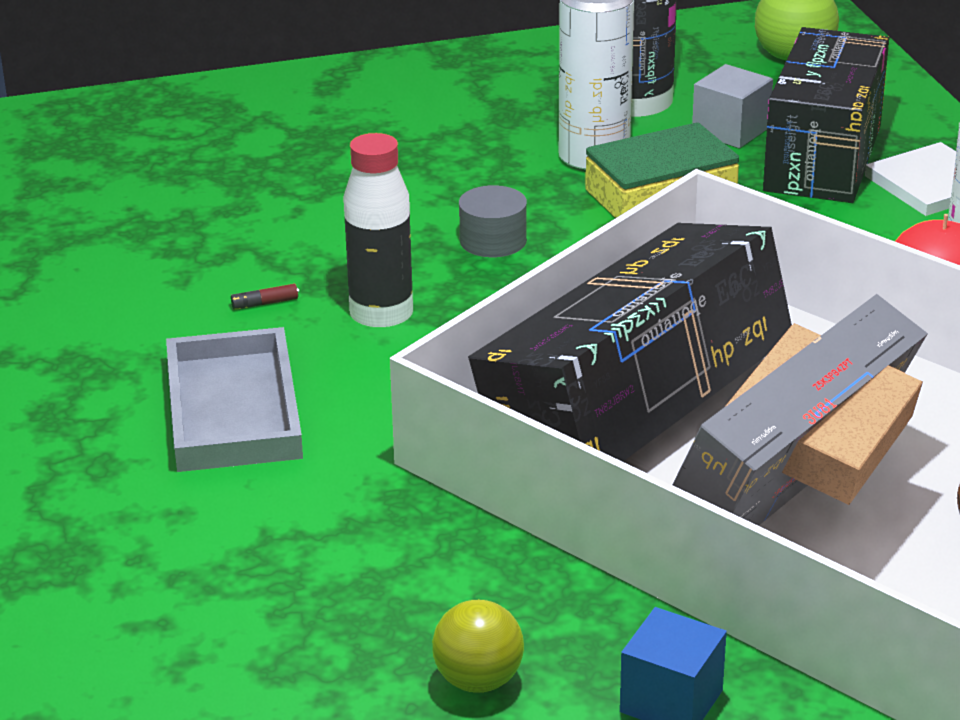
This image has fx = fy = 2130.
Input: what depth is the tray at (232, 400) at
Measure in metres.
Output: approx. 1.32 m
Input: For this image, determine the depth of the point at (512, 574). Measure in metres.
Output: approx. 1.18 m
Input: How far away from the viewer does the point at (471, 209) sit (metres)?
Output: approx. 1.47 m
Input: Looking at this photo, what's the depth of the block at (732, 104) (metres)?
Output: approx. 1.59 m
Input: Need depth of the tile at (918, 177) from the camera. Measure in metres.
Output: approx. 1.54 m
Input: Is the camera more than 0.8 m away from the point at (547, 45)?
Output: yes
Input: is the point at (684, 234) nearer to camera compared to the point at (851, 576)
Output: no
